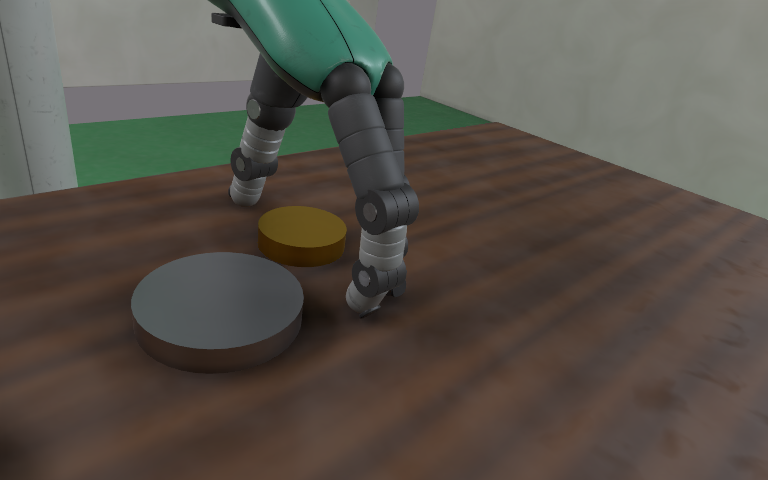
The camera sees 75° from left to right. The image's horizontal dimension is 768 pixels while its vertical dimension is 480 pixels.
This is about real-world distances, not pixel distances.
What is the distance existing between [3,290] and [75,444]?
0.112m

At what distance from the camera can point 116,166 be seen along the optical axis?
2319mm

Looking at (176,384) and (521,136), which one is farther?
(521,136)

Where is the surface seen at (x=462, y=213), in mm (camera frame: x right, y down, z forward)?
(64, -22, 412)

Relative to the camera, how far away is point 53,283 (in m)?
0.259

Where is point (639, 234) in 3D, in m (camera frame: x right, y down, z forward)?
(0.217, -0.005, 0.429)

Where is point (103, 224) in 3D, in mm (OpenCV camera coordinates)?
(-175, -10, 315)

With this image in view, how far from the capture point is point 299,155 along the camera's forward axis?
0.473 metres

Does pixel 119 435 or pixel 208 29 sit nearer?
pixel 119 435

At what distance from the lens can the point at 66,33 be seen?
3.103 metres

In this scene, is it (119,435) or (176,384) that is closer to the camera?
(119,435)

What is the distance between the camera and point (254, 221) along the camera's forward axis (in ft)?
1.141

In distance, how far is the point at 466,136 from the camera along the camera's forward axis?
0.615 m

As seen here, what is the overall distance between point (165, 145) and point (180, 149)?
90mm

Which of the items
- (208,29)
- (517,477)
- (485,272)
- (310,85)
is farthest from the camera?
(208,29)

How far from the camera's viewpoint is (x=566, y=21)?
11.484 ft

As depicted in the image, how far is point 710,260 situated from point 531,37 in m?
3.716

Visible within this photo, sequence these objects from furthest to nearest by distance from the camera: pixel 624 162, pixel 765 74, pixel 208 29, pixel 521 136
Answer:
pixel 208 29, pixel 624 162, pixel 765 74, pixel 521 136

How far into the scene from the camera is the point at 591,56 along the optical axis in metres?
3.440

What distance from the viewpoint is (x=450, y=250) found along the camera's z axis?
0.354 m

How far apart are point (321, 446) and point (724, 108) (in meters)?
3.554

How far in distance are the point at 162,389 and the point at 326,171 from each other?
0.889ft

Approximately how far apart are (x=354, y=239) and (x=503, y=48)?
12.932ft
